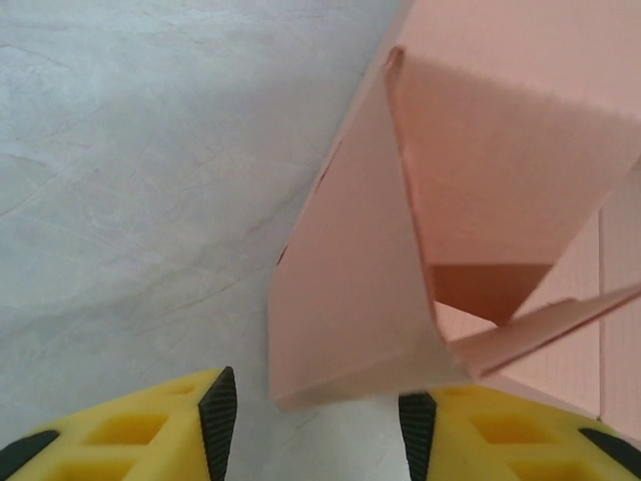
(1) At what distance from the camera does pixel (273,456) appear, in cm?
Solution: 12.7
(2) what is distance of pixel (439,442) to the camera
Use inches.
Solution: 2.6
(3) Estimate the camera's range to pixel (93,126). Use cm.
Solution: 16.8
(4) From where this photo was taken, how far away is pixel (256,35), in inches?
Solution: 8.4
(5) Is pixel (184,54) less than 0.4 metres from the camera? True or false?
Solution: true
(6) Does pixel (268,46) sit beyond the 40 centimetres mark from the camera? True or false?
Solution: false
